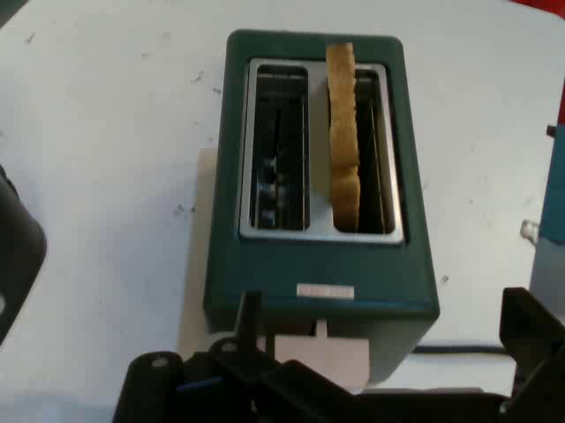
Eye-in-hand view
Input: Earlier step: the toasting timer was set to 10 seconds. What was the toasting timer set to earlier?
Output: The toasting timer was set to 10 seconds.
Input: Quick check: how far is pixel 243,16 from the beige lever near 318,357? Reply in plain English.
Output: Just about 45.0 centimeters.
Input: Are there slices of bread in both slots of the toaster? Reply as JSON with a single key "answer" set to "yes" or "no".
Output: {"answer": "no"}
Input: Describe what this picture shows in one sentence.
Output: A dark green two-slot toaster with bread in one slot sits on a white surface, with black gripper parts visible at the bottom of the view.
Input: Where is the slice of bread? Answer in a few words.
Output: In the toaster's right slot
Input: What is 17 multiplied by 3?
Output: 17 multiplied by 3 is 51.
